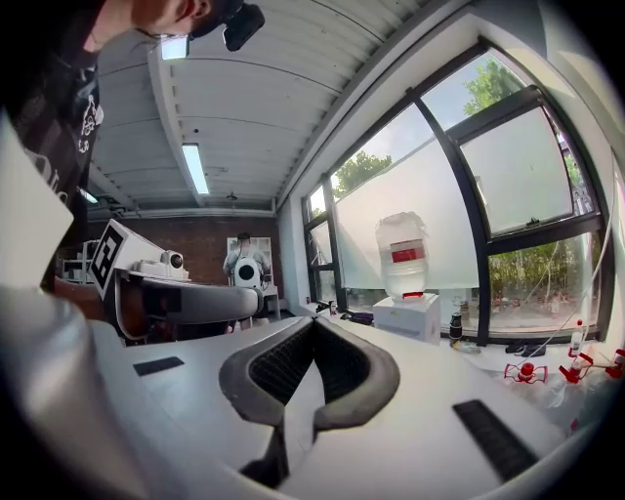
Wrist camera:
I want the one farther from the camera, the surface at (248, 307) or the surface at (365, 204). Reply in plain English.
the surface at (365, 204)
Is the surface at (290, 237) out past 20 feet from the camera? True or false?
false
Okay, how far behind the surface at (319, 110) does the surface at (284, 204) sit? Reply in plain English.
Around 6.5 feet, I think.
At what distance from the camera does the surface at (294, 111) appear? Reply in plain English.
It's about 4.8 feet away.
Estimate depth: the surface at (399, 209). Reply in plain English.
Roughly 4.2 feet.
